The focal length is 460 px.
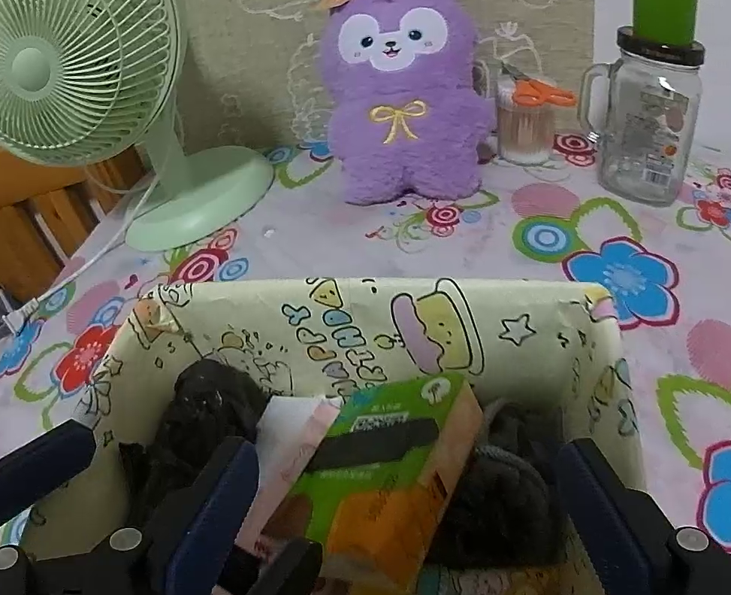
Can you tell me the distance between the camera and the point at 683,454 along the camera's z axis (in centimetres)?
18.5

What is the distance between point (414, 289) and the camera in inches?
6.57

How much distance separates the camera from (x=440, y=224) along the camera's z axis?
1.165 ft

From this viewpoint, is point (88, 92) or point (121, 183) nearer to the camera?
point (88, 92)

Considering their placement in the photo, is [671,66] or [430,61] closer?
[671,66]

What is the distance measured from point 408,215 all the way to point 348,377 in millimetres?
201

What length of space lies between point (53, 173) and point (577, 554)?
0.734 metres

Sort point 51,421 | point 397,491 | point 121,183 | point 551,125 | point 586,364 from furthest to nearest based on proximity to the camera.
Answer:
point 121,183
point 551,125
point 51,421
point 586,364
point 397,491

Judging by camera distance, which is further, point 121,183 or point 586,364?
point 121,183

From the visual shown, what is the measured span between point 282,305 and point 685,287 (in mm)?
263

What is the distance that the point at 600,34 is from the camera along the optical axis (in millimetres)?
359

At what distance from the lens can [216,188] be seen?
431 millimetres

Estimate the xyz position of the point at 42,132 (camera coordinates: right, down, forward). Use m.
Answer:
(-0.255, -0.131, 0.281)

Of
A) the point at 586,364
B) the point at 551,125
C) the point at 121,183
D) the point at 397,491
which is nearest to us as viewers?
the point at 397,491

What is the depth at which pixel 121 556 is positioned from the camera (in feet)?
0.216

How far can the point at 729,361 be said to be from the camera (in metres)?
0.214

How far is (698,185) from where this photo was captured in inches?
13.52

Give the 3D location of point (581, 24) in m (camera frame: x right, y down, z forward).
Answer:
(0.202, -0.271, 0.359)

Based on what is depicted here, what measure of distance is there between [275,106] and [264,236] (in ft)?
0.640

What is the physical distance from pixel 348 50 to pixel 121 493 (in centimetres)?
35.2

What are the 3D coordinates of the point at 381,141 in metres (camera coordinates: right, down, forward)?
(0.011, -0.124, 0.352)

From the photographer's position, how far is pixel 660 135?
0.944 feet

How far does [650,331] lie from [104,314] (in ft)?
1.369
